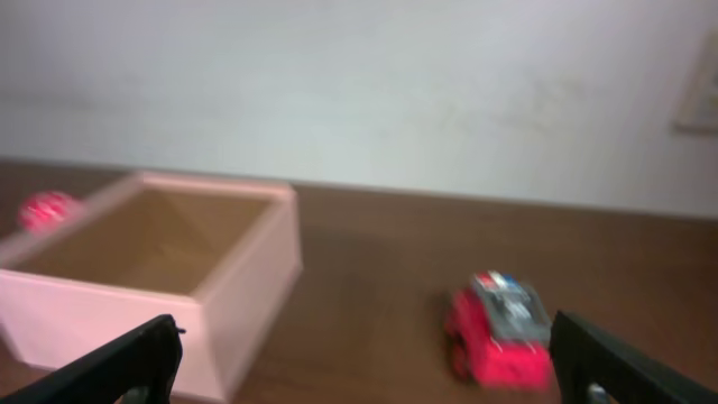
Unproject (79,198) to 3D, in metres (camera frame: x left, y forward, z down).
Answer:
(0.438, 0.570, -0.004)

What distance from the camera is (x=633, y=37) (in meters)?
0.479

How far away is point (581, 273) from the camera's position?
0.415 metres

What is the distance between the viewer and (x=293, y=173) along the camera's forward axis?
2.236ft

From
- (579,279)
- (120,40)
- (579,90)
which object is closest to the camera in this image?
(579,279)

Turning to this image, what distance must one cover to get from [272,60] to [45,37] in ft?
1.371

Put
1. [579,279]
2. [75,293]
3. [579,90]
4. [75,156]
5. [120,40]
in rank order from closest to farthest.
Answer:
[75,293]
[579,279]
[579,90]
[120,40]
[75,156]

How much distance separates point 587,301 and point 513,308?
16.7 cm

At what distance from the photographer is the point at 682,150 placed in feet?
1.752

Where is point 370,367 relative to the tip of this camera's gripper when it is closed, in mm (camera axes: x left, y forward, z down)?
(-13, 206, 104)

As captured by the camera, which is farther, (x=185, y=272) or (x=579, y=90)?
(x=579, y=90)

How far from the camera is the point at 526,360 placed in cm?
26.2

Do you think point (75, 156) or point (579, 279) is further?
point (75, 156)

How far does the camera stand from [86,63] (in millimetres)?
647

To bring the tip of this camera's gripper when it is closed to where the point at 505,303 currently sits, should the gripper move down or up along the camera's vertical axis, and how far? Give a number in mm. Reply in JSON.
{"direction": "down", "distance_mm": 41}

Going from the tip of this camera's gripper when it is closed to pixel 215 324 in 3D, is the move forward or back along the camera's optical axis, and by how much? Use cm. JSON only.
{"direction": "forward", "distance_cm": 15.5}

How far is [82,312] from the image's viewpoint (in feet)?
0.850

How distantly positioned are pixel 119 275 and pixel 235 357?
20.7 cm

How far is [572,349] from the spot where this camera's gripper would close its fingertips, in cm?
5.2

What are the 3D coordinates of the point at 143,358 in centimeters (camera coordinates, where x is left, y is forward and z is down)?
(4.7, 7.9, 3.5)

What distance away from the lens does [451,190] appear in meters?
0.635

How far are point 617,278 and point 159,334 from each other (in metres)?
0.474

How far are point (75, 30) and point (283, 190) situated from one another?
1.792ft

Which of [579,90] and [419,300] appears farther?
[579,90]

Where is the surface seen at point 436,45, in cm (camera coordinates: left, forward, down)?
(-11.9, 53.3, -22.8)

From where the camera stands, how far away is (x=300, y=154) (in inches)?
26.02

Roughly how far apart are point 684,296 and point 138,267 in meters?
0.600
